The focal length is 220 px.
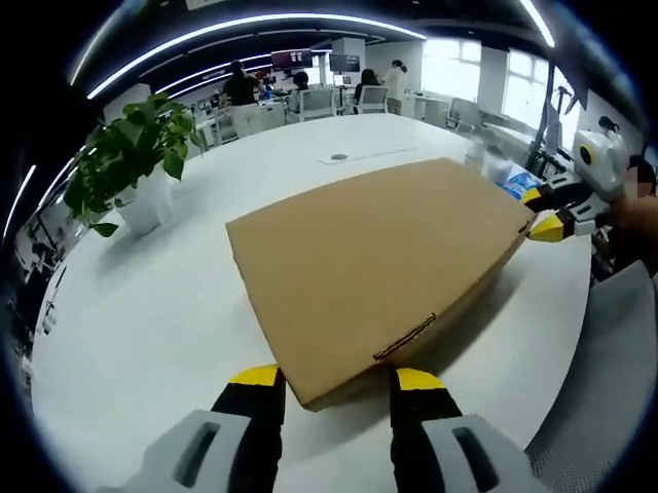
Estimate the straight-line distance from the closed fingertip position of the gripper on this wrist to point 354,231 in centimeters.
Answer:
7.7

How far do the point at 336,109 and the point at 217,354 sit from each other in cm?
290.4

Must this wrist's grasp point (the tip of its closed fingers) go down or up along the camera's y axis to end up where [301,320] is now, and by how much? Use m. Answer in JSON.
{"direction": "up", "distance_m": 0.025}

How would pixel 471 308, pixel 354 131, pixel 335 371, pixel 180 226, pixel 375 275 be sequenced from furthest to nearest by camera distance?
pixel 354 131, pixel 180 226, pixel 471 308, pixel 375 275, pixel 335 371

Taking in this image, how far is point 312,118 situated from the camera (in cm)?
214.6

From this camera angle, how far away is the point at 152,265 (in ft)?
0.90

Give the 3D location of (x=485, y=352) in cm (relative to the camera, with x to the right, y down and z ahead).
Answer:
(14.7, 8.5, 16.8)

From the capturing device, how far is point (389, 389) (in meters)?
0.16

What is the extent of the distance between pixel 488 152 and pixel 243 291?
91.7cm

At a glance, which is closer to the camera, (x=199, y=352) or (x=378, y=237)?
(x=378, y=237)

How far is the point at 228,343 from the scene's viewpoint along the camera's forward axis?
0.623 ft

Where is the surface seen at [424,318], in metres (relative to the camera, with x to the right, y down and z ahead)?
(0.042, 0.025, 0.098)

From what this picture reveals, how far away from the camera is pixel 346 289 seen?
0.11 meters

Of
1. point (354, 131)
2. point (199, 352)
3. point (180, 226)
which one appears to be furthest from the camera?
point (354, 131)

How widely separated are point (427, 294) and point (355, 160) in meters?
0.45

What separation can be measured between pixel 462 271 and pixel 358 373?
0.08m

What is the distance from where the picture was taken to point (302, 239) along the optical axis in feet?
0.45

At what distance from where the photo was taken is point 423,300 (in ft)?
0.34

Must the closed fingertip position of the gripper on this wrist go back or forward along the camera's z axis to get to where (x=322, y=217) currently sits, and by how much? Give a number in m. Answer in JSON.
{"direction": "forward", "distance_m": 0.028}

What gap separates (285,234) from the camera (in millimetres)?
142

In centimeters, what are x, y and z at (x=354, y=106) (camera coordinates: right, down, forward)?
(21.2, -222.2, 236.9)

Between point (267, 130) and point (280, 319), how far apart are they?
3.204 ft

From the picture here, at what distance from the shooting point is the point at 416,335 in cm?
9.4

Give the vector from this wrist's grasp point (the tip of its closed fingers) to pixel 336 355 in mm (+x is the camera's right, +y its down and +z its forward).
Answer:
(2, -12, -34)

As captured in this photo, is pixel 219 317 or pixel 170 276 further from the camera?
pixel 170 276

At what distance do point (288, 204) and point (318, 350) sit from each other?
119 millimetres

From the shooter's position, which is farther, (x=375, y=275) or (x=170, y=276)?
(x=170, y=276)
